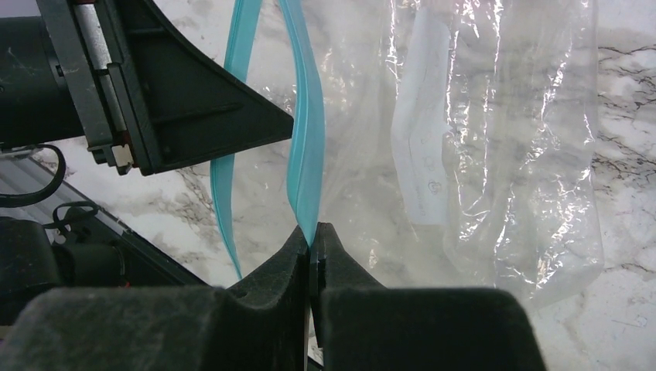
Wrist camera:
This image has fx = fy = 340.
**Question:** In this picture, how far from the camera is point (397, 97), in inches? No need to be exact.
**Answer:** 12

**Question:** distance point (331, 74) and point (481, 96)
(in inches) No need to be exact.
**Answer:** 6

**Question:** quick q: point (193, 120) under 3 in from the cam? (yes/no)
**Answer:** no

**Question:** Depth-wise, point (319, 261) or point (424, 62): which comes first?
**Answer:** point (319, 261)

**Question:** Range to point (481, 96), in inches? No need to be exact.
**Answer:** 11

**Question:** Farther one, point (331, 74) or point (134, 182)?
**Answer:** point (134, 182)

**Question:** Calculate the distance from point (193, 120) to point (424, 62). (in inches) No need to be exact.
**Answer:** 9

